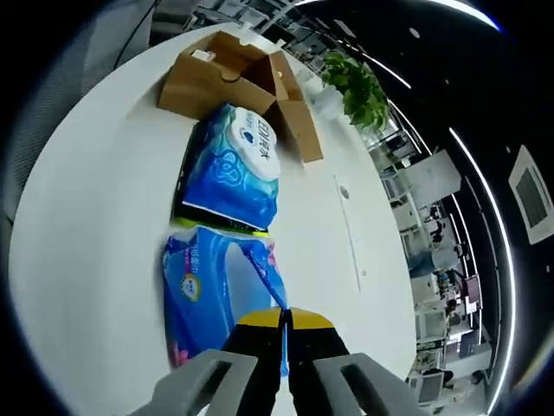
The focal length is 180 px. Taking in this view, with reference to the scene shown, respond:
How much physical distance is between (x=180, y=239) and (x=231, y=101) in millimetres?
191

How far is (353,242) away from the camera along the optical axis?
397 mm

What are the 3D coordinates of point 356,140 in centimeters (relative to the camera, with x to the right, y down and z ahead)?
(40.2, -47.1, 92.7)

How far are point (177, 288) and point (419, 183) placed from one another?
5991 mm

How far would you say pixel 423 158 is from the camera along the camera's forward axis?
423.4 centimetres

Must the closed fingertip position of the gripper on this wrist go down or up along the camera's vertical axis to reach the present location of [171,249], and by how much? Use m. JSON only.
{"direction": "up", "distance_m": 0.033}

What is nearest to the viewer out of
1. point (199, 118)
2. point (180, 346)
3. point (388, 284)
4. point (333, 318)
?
point (180, 346)

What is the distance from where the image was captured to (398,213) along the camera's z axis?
268.6 cm

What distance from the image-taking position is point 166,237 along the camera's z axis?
145 mm

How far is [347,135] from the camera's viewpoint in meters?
0.826

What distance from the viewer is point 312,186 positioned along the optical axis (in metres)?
0.357

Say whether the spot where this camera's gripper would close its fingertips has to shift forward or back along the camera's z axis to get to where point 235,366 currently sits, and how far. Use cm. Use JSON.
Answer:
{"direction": "back", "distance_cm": 7.8}

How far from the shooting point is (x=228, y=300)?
0.384ft

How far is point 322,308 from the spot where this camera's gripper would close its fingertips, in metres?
0.149

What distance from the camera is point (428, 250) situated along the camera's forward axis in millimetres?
2095

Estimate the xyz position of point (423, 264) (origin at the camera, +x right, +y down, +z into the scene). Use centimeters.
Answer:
(196.7, 60.5, 203.4)

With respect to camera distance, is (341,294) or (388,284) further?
(388,284)

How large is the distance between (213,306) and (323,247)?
22.8 cm

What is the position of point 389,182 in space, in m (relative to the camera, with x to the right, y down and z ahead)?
(1.894, -0.739, 2.944)

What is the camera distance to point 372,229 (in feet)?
1.723

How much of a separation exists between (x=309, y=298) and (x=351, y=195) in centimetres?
34.9

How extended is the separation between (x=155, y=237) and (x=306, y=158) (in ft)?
0.950

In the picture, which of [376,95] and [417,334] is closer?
[376,95]

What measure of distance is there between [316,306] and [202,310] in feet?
0.583

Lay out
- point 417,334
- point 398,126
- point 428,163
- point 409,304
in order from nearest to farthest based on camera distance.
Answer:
1. point 409,304
2. point 417,334
3. point 428,163
4. point 398,126

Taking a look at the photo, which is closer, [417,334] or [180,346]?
[180,346]

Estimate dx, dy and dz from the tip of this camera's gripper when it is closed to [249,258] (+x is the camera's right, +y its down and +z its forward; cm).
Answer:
(-4.0, -2.7, 1.1)
